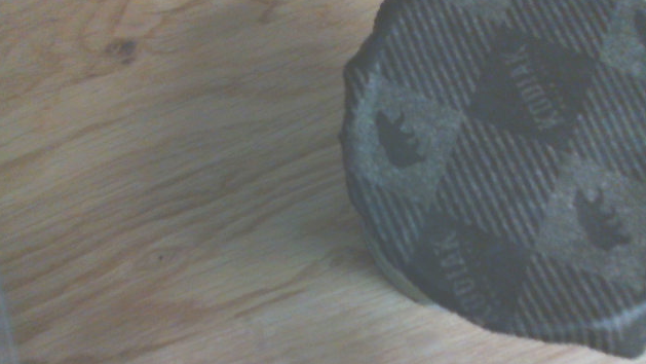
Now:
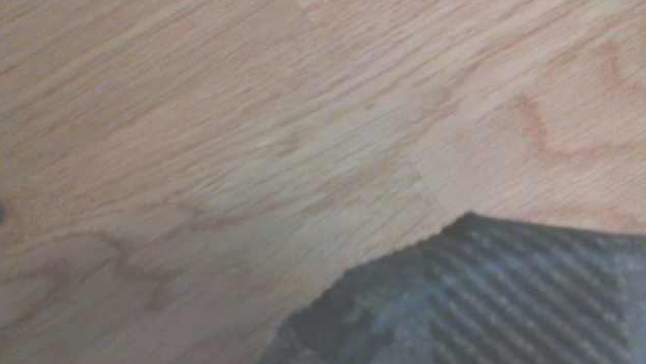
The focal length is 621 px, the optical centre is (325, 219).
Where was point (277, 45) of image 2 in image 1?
out of view
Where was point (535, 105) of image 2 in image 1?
out of view
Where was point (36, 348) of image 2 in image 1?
[183, 30]
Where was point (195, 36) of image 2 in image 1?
out of view
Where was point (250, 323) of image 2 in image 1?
[326, 47]
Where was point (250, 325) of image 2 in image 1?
[325, 48]
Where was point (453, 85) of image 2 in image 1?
out of view
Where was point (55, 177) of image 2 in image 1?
out of view
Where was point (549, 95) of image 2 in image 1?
out of view
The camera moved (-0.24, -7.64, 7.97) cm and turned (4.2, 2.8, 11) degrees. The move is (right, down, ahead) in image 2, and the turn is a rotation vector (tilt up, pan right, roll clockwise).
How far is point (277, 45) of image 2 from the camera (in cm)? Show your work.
Same point in image 1: out of view, so can't triangulate
Estimated depth ~ 18.8 cm
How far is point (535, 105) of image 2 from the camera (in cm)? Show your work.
Same point in image 1: out of view, so can't triangulate
Estimated depth ~ 19.8 cm
